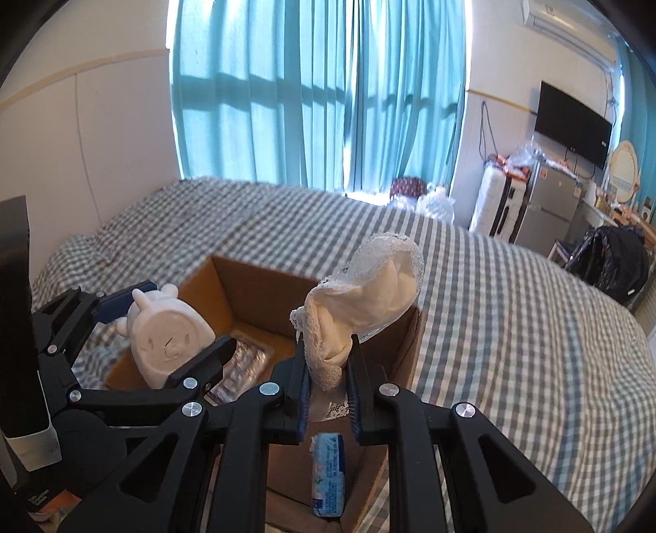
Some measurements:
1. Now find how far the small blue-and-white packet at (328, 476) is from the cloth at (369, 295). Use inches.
6.1 inches
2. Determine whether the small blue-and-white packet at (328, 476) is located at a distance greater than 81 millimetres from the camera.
yes
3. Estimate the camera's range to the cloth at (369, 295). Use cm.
9.2 centimetres
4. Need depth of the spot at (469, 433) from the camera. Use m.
0.051 metres
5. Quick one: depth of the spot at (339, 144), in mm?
1872 millimetres
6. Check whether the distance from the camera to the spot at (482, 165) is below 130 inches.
yes
